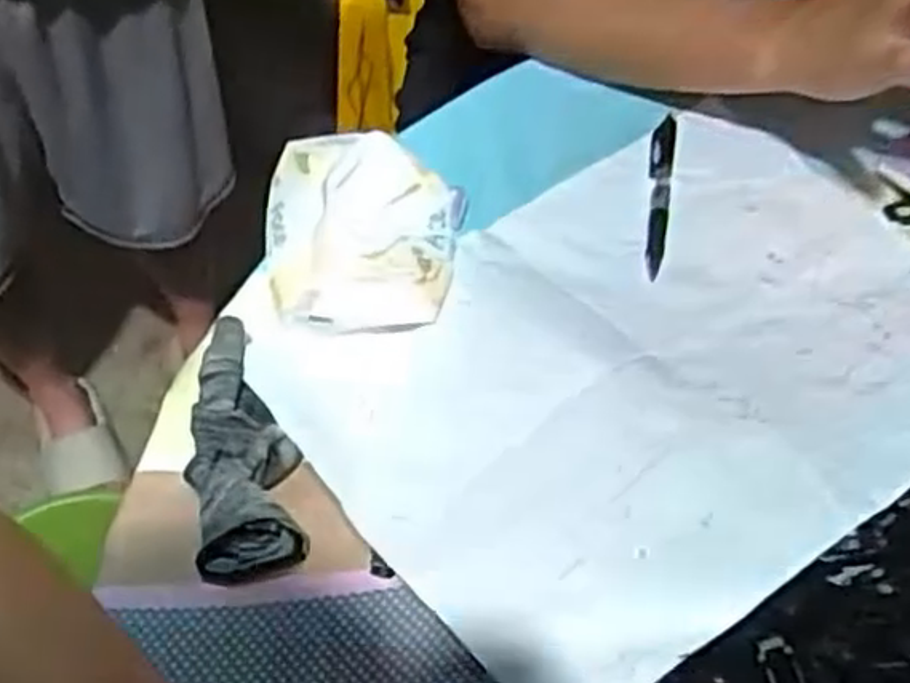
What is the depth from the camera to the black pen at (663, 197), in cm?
65.6
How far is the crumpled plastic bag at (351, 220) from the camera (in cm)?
62.6
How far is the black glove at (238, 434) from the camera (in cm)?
55.4
